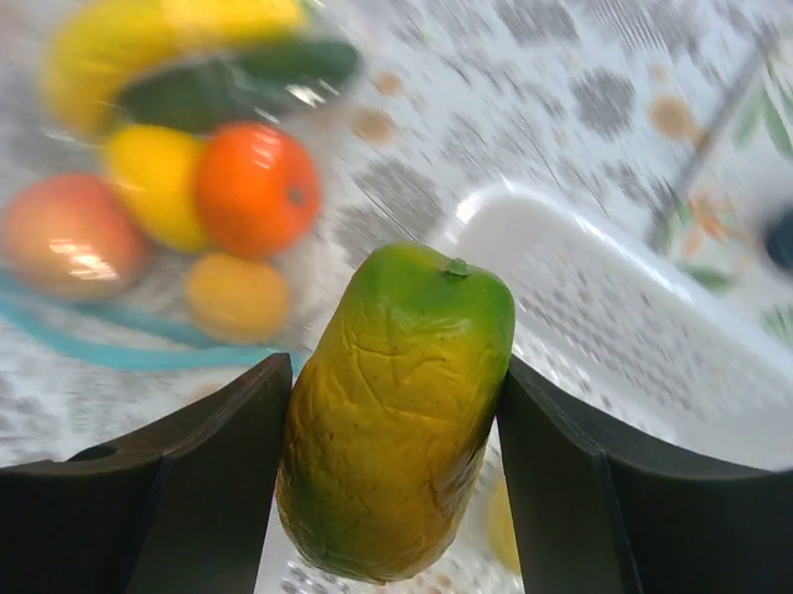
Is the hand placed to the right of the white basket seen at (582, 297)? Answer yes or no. no
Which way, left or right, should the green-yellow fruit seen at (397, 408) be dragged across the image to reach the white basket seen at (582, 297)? right
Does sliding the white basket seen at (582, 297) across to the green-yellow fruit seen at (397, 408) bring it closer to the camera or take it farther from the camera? closer
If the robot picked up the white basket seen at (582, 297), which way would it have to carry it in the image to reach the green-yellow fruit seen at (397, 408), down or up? down
